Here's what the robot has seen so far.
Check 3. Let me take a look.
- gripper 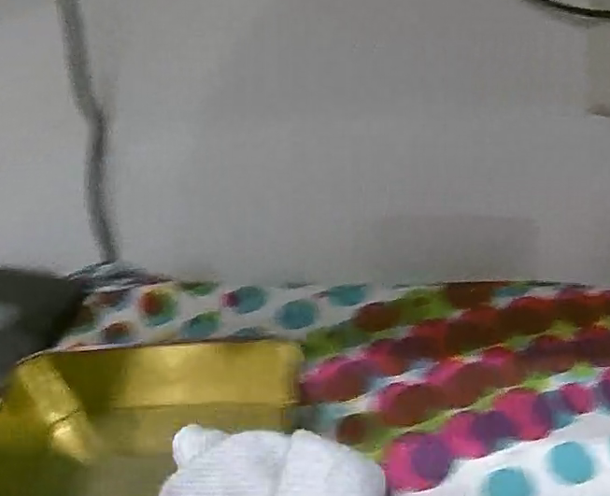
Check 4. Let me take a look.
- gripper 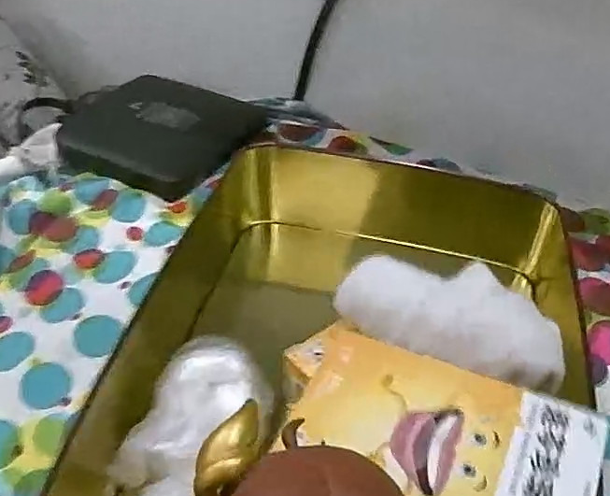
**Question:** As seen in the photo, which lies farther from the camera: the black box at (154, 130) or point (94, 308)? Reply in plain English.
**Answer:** The farther one is the black box at (154, 130).

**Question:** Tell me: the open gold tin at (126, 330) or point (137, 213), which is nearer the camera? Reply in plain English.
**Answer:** The open gold tin at (126, 330) sits closer.

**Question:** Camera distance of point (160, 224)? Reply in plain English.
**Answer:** The depth is 311 mm.

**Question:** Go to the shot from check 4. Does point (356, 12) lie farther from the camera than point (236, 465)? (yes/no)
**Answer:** Yes

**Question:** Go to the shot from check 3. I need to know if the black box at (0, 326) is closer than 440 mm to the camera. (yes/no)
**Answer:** Yes

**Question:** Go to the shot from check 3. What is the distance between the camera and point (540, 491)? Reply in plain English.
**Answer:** Approximately 223 mm.

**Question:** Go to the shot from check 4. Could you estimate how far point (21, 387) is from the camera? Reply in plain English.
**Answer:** About 225 mm.

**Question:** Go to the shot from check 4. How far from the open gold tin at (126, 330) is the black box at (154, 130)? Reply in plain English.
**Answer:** I get 198 mm.

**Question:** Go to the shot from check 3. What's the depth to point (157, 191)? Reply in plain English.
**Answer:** 356 mm.

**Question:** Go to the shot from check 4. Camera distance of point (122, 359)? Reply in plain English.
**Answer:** The camera is 175 mm from point (122, 359).

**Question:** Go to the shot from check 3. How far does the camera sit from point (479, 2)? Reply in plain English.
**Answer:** 257 mm from the camera.

